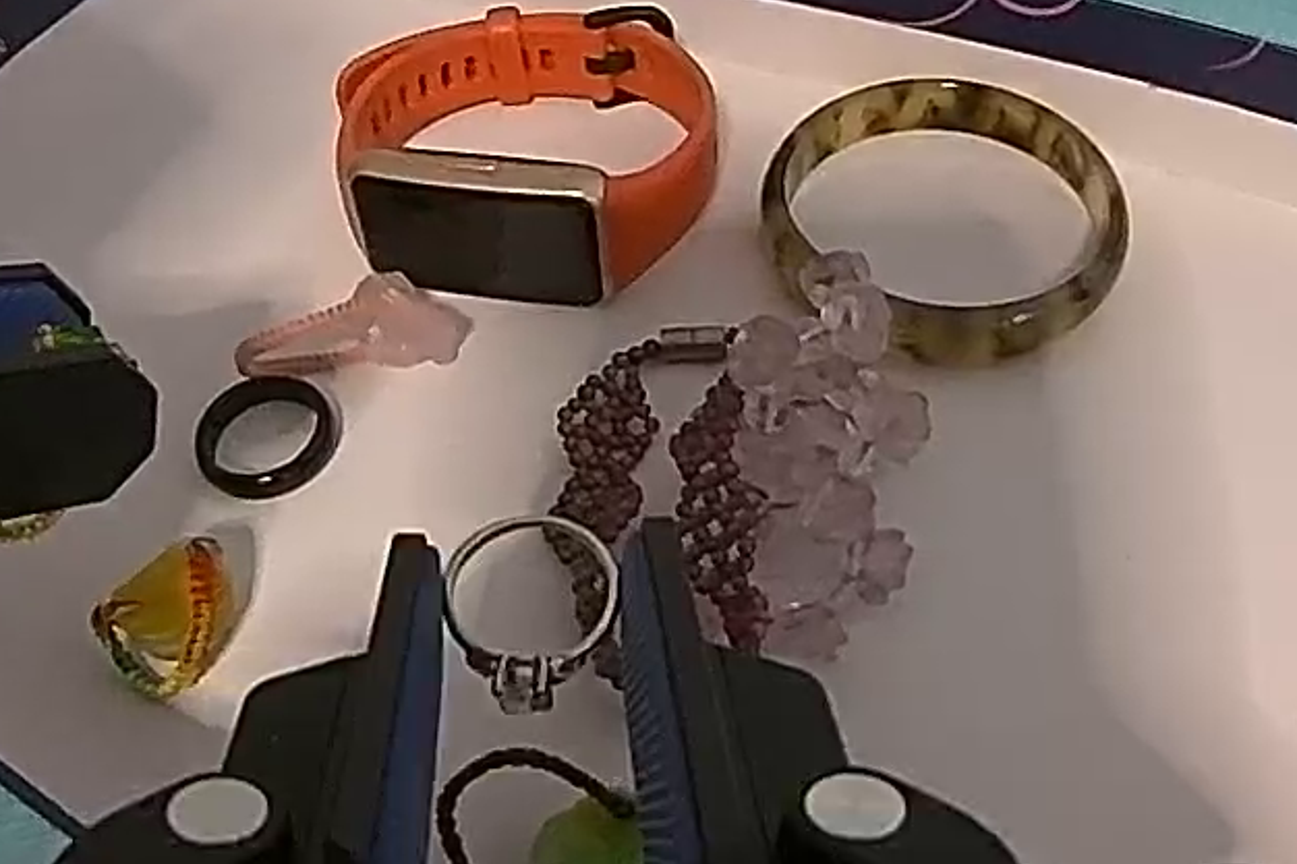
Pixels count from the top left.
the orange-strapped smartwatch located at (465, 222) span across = 61 millimetres
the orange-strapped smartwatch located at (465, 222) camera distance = 199 millimetres
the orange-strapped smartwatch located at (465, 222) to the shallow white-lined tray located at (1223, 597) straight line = 127 millimetres
